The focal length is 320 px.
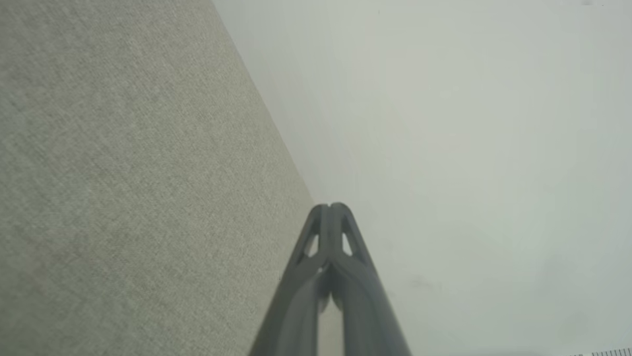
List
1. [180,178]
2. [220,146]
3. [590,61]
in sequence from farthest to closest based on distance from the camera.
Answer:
[590,61] > [220,146] > [180,178]

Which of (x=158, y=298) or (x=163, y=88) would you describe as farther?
(x=163, y=88)

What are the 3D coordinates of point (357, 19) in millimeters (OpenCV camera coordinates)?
(69, -260, 534)

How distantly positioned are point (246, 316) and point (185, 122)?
0.146 meters

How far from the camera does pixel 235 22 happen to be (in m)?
0.563

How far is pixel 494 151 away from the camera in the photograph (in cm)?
62.6

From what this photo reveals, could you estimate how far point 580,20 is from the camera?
0.482 metres

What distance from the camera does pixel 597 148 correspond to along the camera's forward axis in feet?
1.917

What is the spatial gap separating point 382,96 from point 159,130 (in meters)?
0.459

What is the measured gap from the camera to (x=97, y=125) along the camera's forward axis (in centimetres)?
17.3

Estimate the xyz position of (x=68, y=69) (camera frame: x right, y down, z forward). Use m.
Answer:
(-0.121, -0.053, 0.167)

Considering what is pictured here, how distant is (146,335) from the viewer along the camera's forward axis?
0.548ft

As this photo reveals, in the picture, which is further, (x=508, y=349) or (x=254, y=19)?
(x=508, y=349)

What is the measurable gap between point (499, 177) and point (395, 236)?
0.272 metres

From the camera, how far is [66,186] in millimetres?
152

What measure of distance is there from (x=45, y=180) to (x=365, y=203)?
636 millimetres

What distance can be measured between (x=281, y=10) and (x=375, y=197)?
41.2cm

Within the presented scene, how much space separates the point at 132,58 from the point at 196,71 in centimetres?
6.5

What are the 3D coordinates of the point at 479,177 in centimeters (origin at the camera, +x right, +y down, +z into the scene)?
(34.9, -0.2, 66.3)

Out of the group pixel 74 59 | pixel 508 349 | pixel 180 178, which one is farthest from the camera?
pixel 508 349

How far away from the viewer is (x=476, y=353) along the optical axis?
1.033 meters

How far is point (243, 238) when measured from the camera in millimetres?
262

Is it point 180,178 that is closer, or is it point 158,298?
point 158,298
